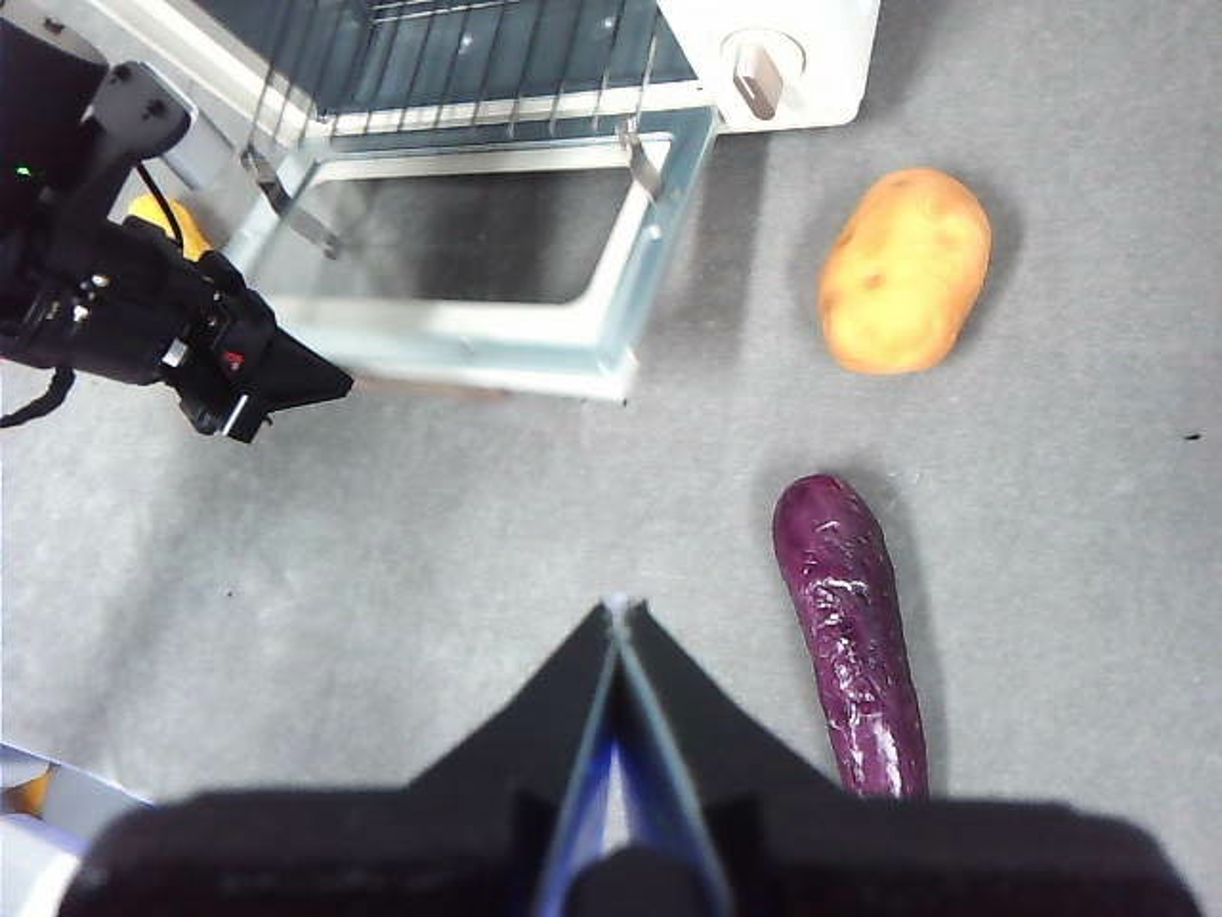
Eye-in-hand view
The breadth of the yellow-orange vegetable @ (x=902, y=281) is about 6.3 cm.
